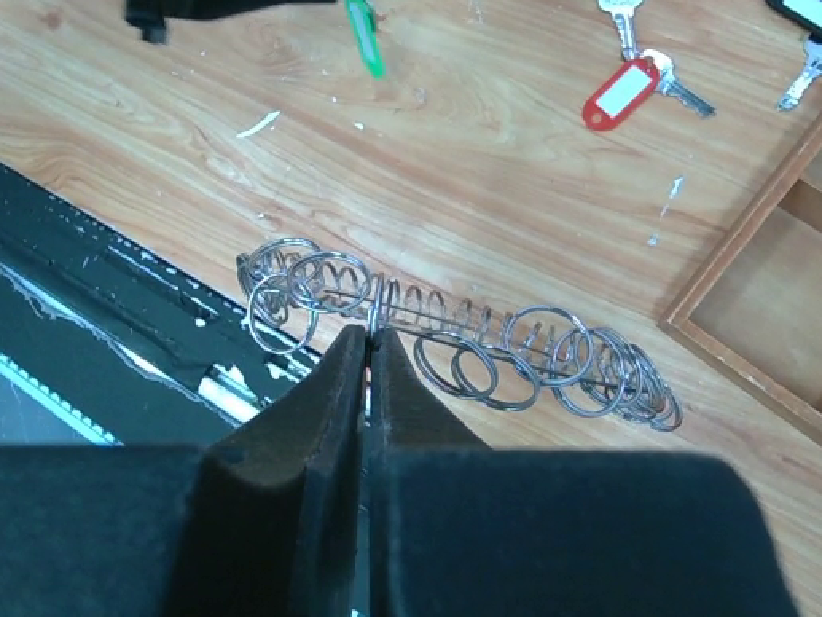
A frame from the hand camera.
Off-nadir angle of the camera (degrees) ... 14°
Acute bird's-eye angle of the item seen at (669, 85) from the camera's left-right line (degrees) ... 54°
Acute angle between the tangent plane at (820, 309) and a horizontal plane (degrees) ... 2°
